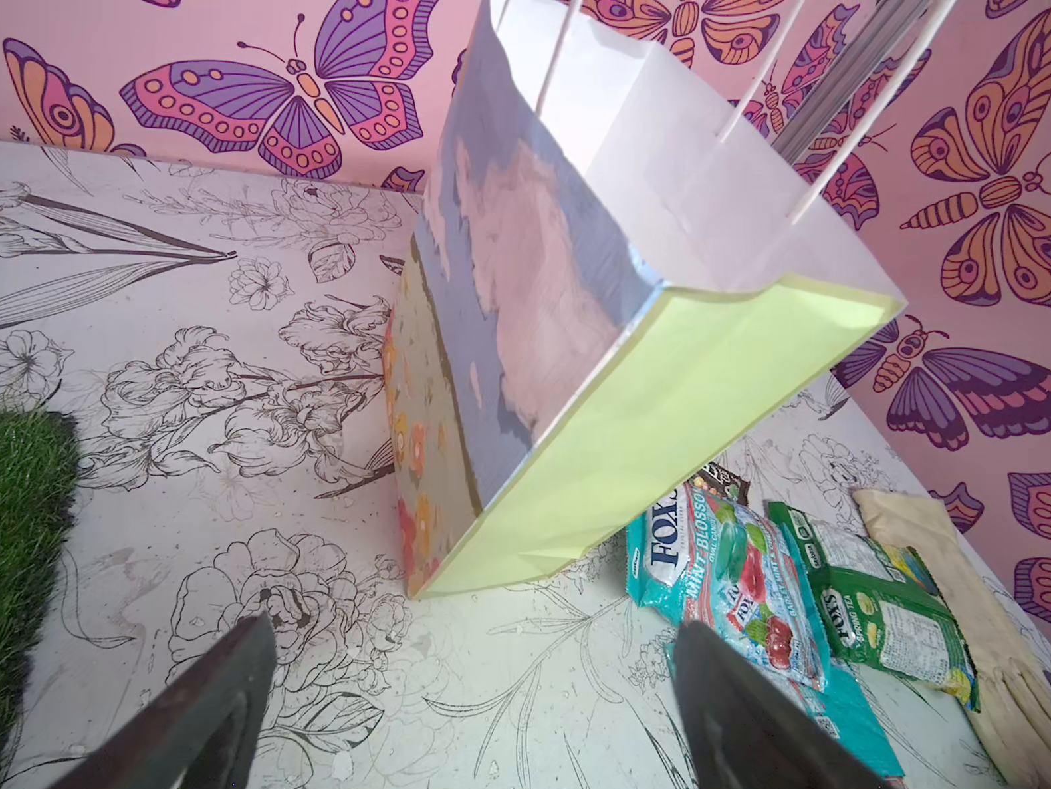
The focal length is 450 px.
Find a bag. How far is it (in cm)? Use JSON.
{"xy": [623, 264], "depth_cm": 11.4}
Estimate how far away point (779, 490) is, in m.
0.48
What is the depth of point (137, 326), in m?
0.35
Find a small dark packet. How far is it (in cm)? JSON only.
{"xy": [720, 480], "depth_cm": 42.9}
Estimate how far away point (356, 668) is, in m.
0.27
